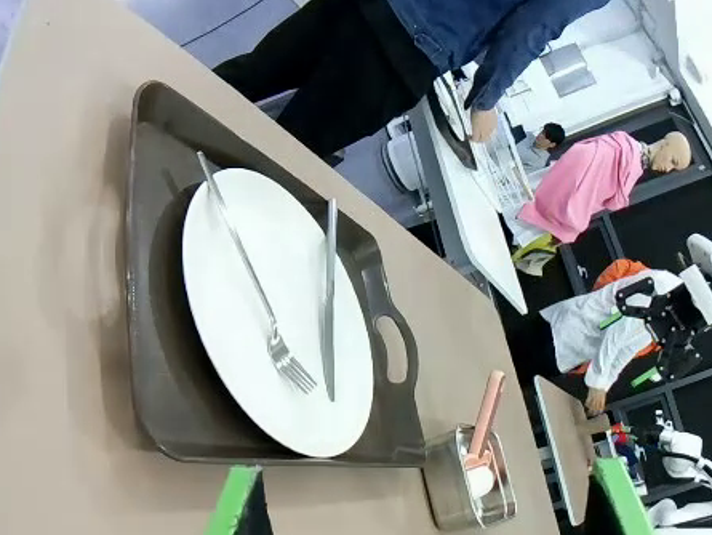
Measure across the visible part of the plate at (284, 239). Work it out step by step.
Actual size ~ 24.7 cm
Edge pixels: (217, 174), (337, 454)
Size in pixels = sqrt((337 - 217)**2 + (454 - 174)**2) = 305 px
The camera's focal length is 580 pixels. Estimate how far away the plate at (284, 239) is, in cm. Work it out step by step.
Distance = focal length * actual size / size in pixels = 580 * 24.7 / 305 = 47.0 cm
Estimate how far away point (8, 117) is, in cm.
27.5
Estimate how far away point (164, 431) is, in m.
0.323
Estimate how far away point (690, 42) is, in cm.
369.0
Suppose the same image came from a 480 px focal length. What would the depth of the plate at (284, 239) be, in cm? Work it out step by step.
Distance = focal length * actual size / size in pixels = 480 * 24.7 / 305 = 38.9 cm
